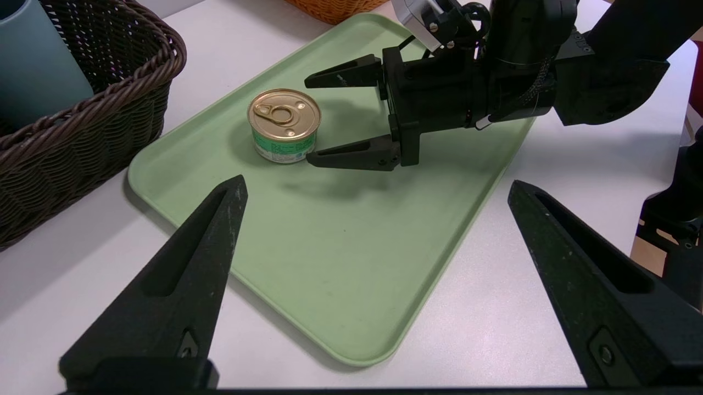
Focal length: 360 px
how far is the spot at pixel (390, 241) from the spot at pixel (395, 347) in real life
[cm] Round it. 9 cm
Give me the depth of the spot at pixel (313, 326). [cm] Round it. 26 cm
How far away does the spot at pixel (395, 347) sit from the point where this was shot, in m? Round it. 0.25 m
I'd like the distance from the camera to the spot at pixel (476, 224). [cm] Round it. 33 cm
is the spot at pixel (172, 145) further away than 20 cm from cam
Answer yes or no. yes
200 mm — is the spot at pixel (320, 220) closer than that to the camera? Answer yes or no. no
